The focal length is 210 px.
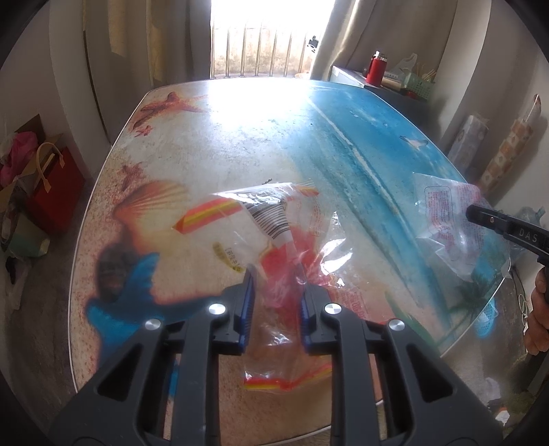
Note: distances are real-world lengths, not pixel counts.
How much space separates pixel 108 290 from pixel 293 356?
5.84 inches

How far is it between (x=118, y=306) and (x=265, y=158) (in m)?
0.209

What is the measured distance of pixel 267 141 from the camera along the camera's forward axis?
0.832 feet

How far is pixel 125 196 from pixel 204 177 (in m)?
0.090

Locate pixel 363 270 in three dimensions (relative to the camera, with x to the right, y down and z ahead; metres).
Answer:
(0.073, 0.044, 0.162)

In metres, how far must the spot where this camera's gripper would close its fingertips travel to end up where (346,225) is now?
0.091

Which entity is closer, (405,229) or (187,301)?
(187,301)

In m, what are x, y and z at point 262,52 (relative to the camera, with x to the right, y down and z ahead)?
(-0.142, -1.698, 1.667)

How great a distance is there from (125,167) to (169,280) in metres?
0.163

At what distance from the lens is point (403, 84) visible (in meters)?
0.888

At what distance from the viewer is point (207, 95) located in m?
0.337

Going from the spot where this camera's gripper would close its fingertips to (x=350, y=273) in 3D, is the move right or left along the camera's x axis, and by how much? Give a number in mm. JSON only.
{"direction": "right", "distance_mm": 60}

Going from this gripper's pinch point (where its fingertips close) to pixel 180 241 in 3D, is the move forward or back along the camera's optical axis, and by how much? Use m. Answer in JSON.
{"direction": "forward", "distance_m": 0.028}

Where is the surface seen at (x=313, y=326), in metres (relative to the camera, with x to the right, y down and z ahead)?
(0.015, 0.044, 0.076)

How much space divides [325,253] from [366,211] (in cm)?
7.3

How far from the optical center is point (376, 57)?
71.8cm

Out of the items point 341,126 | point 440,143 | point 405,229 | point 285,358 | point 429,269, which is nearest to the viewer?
point 285,358

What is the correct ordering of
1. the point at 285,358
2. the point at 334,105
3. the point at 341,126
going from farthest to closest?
the point at 334,105 → the point at 341,126 → the point at 285,358

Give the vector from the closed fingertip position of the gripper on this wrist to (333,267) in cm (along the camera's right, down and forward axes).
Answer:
(4.6, 0.5, 2.9)

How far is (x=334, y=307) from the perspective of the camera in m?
0.080

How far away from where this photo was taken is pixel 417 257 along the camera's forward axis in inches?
6.87

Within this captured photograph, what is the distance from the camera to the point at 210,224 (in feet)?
0.527

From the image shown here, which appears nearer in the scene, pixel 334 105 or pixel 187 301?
pixel 187 301

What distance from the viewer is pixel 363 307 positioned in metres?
0.142

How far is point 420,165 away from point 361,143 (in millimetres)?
113

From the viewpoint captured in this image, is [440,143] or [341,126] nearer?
[341,126]

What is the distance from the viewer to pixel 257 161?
0.227m
